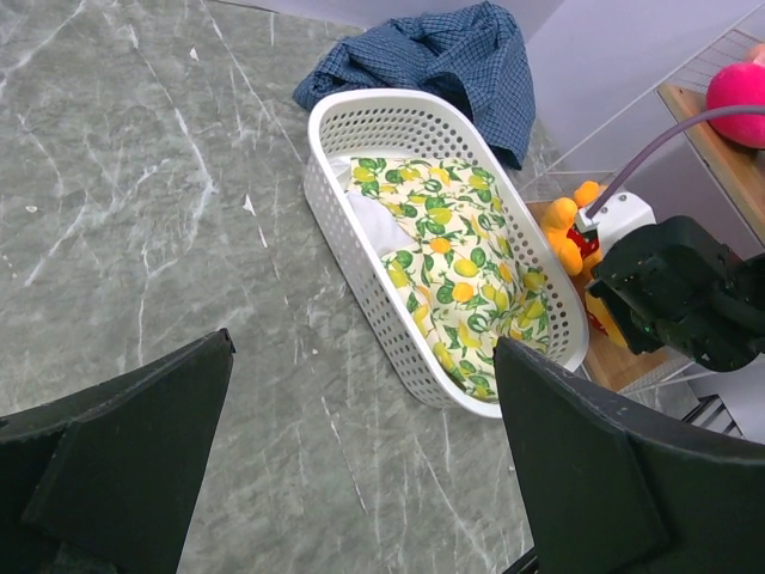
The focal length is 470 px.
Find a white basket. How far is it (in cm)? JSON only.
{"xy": [365, 122], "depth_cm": 51.7}
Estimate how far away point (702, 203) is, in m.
0.71
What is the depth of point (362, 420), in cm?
43.1
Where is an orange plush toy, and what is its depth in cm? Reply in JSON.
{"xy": [577, 250], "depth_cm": 50.2}
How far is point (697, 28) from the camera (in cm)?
67.8
